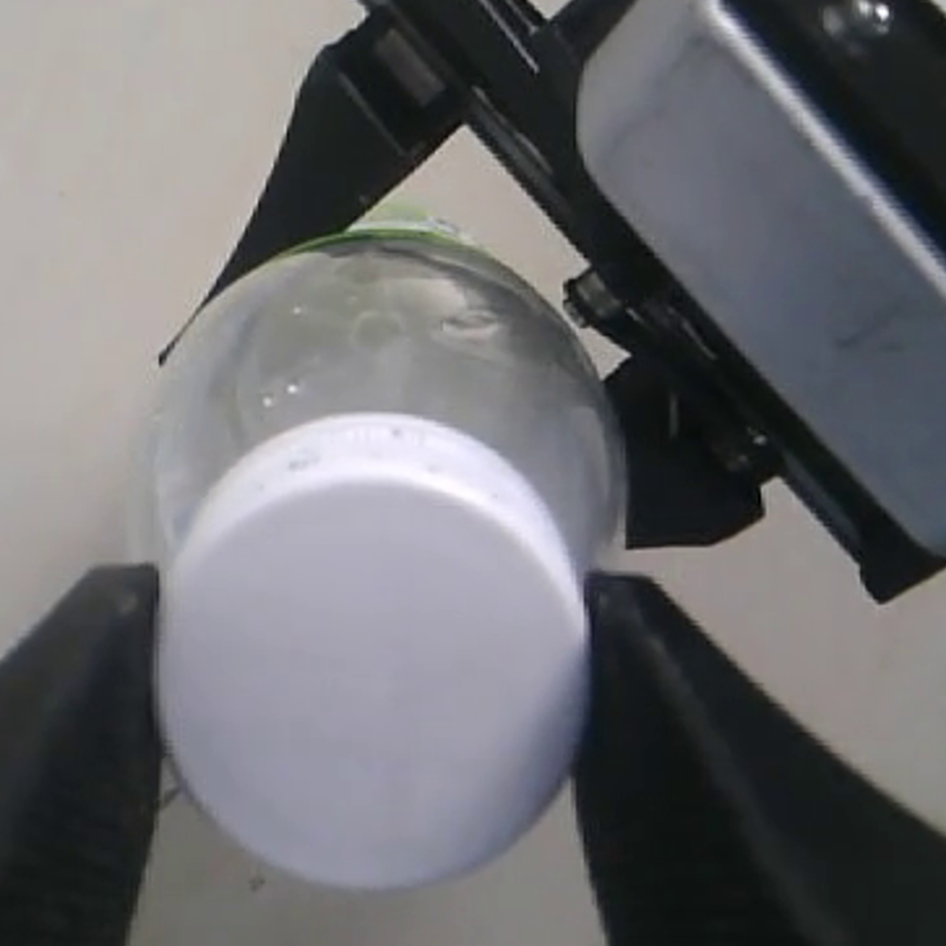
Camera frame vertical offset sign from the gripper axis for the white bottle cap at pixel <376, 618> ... up
